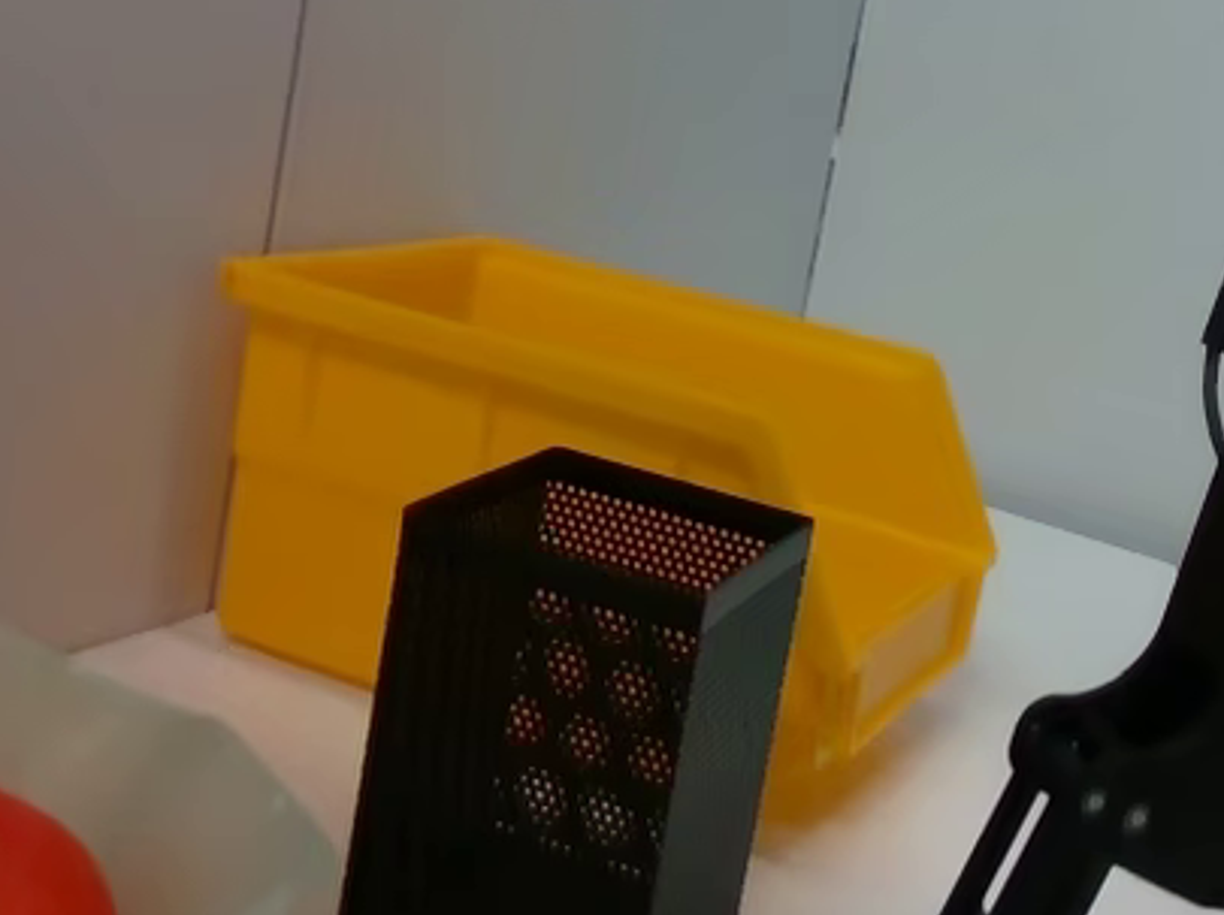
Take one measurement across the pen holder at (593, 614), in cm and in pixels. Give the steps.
Physical size: about 9.7 cm
Edge pixels: (375, 694), (769, 757)
Size in the image = sqrt((769 - 375)^2 + (757 - 694)^2) = 399 px
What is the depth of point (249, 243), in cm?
57.9
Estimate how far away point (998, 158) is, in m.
0.93
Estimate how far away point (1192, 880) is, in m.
0.33
